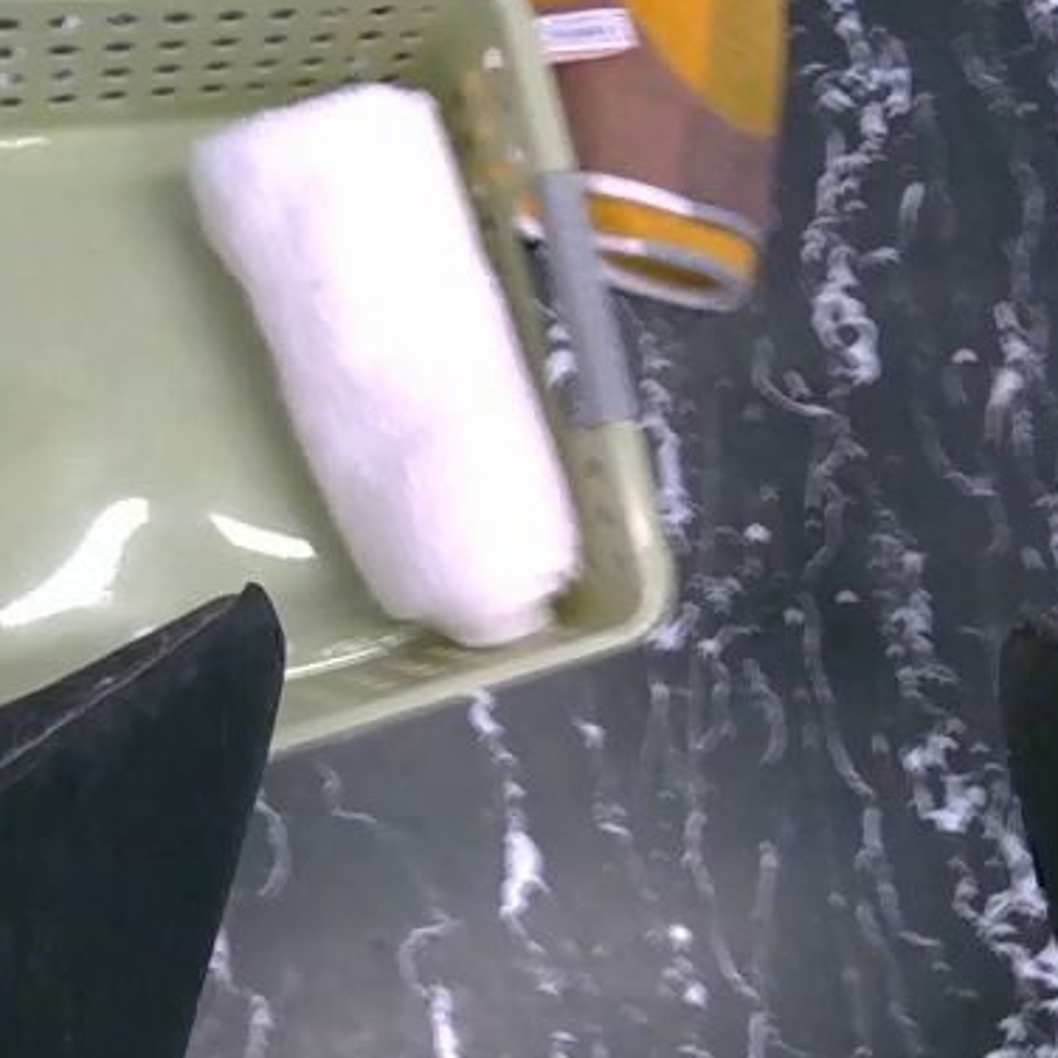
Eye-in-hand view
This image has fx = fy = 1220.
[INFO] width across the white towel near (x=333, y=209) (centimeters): 7
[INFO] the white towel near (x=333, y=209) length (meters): 0.17
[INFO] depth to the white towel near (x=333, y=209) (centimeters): 35
